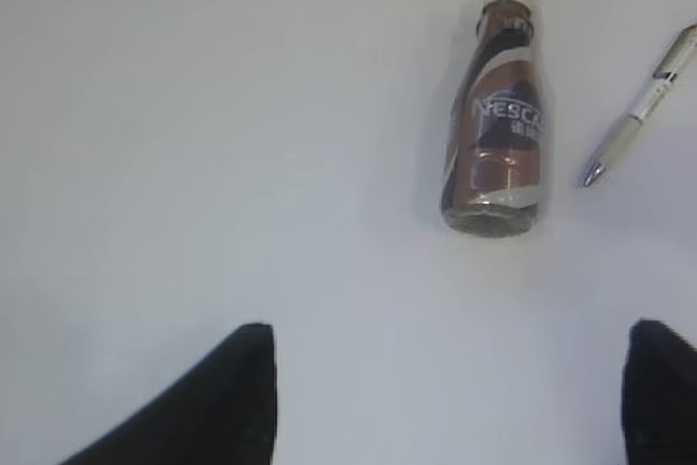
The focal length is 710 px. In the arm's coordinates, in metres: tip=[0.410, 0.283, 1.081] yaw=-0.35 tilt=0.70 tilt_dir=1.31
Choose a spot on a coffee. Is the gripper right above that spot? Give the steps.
Coffee: pixel (500, 116)
Where the gripper would land: (478, 414)
Offset right in the image ≈ 0.014 m
Offset up in the image ≈ 0.164 m
Image right, in the arm's axes = (cos(yaw), sin(yaw)) = (cos(-0.35), sin(-0.35)) = (0.939, -0.343)
Image up, in the arm's axes = (-sin(yaw), cos(yaw)) = (0.343, 0.939)
Move = offset right × image right + offset up × image up = 0.014 × (0.939, -0.343) + 0.164 × (0.343, 0.939) = (0.069, 0.149) m
Goal = tip + move = (0.410, 0.283) + (0.069, 0.149) = (0.479, 0.432) m
Distance to move = √(0.069² + 0.149²) = 0.164 m
Lined up (within 0.02 m)? 0.164 ≥ 0.02, so no
